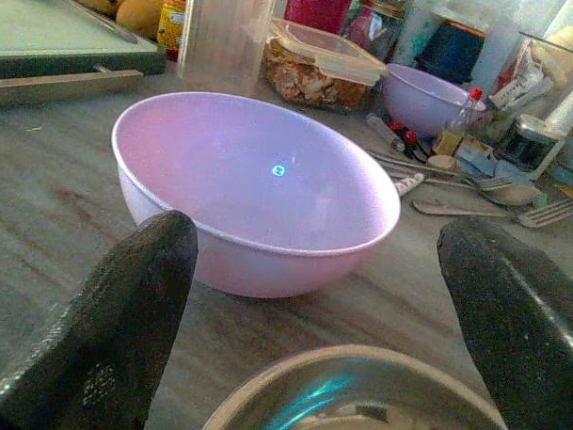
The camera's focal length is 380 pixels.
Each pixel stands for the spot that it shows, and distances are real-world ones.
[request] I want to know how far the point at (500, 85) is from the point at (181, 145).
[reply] About 49.2 centimeters.
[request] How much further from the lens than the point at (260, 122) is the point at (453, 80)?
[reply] About 31.2 centimeters.
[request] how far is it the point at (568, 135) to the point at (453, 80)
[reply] About 16.6 centimeters.
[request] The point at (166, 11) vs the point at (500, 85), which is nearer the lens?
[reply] The point at (166, 11).
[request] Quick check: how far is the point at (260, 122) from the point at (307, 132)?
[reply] About 3.0 centimeters.
